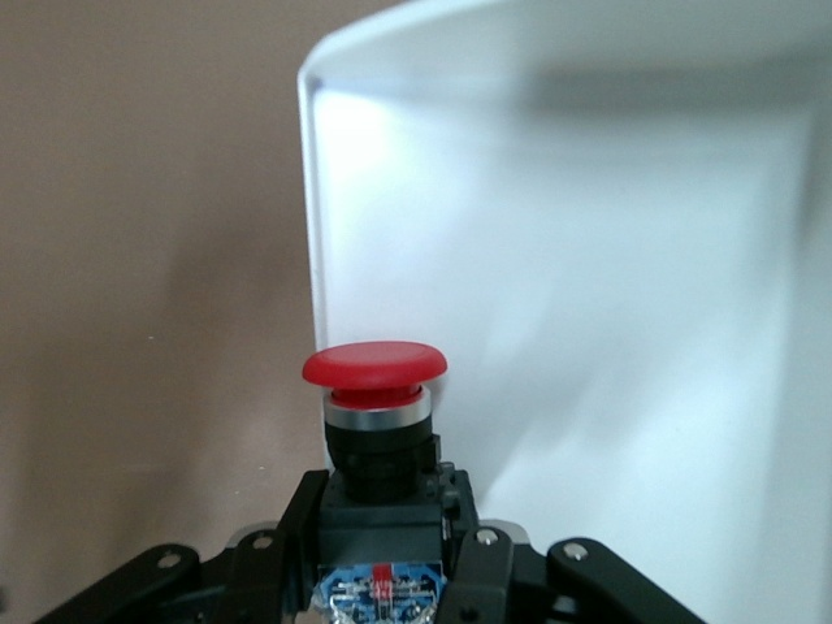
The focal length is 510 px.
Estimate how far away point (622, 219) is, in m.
0.16
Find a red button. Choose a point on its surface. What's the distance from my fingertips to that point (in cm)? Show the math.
Where the fingertips would meet: at (386, 497), depth ≈ 16.4 cm
Red button: at (371, 376), depth ≈ 13.5 cm
Forward = object depth − fingertip depth = 13.5 − 16.4 = -2.9 cm
Right of the fingertips ≈ -0.2 cm
Down from the fingertips ≈ -4.3 cm
Total distance = √(forward² + right² + down²) = √((-2.9)² + (-0.2)² + (-4.3)²) = 5.2 cm
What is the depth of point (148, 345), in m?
0.32
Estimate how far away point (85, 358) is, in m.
0.32
